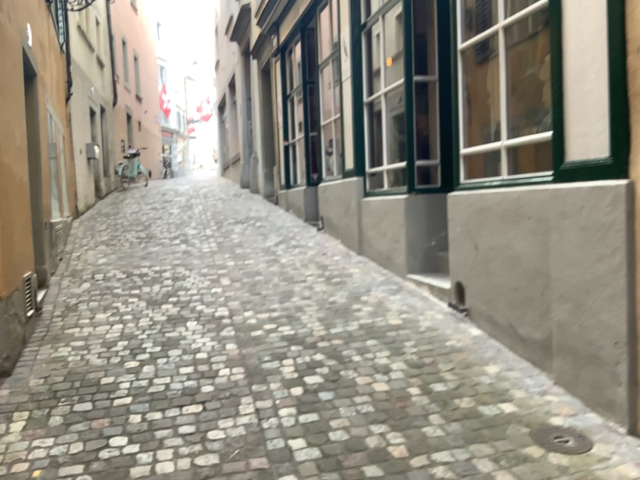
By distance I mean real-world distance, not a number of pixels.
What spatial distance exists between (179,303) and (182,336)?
0.81m

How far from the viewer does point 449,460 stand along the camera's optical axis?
2497 millimetres

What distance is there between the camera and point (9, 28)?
373 centimetres

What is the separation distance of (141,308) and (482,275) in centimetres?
258

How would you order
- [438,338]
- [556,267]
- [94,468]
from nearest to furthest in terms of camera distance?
[94,468]
[556,267]
[438,338]

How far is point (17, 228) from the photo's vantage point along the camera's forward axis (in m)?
3.91

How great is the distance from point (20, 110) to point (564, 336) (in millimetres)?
3636

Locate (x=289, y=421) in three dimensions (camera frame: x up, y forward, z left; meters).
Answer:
(-0.87, 2.86, 0.14)

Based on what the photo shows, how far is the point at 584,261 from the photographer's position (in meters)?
2.94

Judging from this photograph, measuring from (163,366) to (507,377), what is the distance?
198 cm

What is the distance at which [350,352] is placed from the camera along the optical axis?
144 inches

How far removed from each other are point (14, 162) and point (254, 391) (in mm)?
2211

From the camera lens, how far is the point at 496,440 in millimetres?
2644

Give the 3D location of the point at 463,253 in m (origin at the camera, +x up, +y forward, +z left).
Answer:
(-0.10, 4.24, -1.02)

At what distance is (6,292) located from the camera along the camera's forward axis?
150 inches

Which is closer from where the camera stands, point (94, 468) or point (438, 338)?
point (94, 468)

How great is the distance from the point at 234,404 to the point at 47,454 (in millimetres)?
875

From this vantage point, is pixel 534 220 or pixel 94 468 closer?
pixel 94 468

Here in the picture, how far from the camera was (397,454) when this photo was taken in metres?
2.55

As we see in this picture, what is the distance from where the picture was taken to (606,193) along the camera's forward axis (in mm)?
2744

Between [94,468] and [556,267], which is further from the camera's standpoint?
[556,267]

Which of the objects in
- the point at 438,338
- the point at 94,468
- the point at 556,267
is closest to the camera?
the point at 94,468

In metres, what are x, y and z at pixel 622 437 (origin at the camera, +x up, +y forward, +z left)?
(-0.89, 2.66, -1.35)
